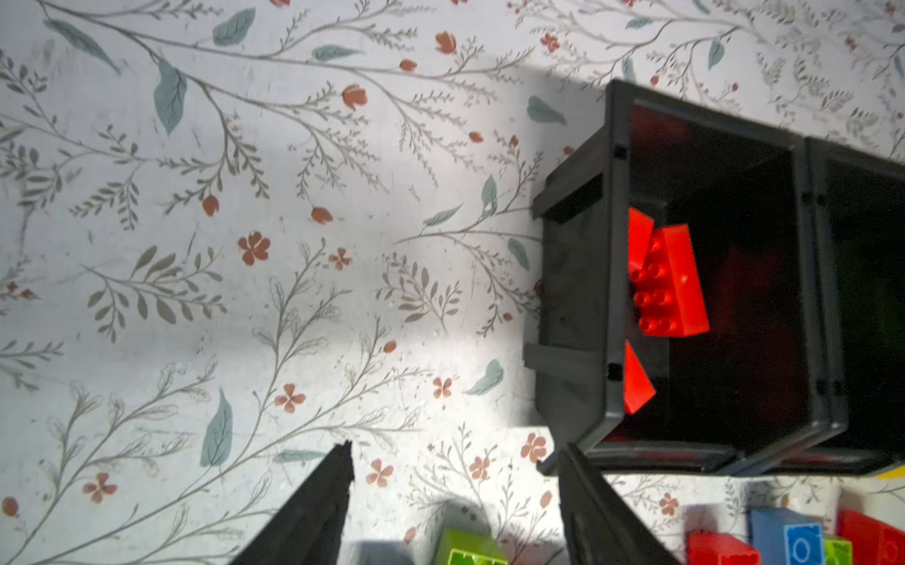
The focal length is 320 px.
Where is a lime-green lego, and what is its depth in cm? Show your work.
Location: (463, 548)
Edge pixels: (438, 546), (499, 546)
Span in the image = 499 - 438 = 61 px
Real span: about 3.4 cm
Distance from the camera = focal length * real span / span in the image = 320 * 3.4 / 61 = 17.8 cm
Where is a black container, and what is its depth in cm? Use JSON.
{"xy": [711, 171], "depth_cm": 19.2}
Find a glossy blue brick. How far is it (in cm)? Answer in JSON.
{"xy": [787, 534], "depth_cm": 20.9}
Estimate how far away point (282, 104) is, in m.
0.187
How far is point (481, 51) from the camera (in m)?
0.222
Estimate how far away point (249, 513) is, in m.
0.160
